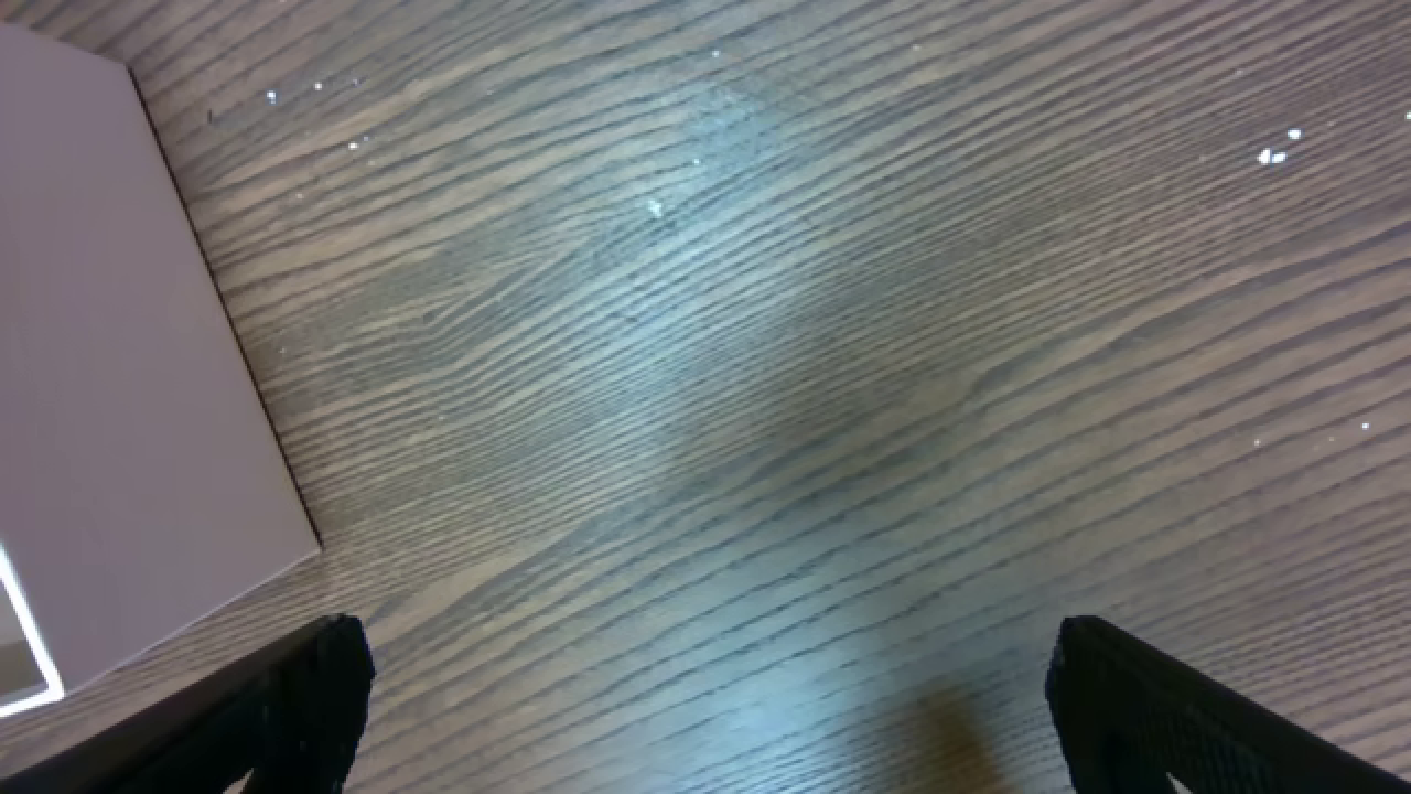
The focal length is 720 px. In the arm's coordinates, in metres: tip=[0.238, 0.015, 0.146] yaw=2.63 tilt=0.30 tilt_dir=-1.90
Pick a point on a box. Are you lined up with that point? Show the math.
Box: at (155, 519)
Where the gripper would land: (725, 433)
Error right in the picture ≈ -0.160 m
Error up in the picture ≈ -0.017 m
Picture right, in the arm's axes = (cos(yaw), sin(yaw)) = (cos(2.63), sin(2.63)) = (-0.872, 0.490)
Picture up, in the arm's axes = (-sin(yaw), cos(yaw)) = (-0.490, -0.872)
Move = error right × picture right + error up × picture up = -0.160 × (-0.872, 0.490) + (-0.017) × (-0.490, -0.872) = (0.148, -0.064) m
Target = tip + move = (0.238, 0.015) + (0.148, -0.064) = (0.386, -0.049) m
Length of the move = √(0.148² + (-0.064)²) = 0.161 m
Lined up (within 0.02 m)? 0.161 ≥ 0.02, so no
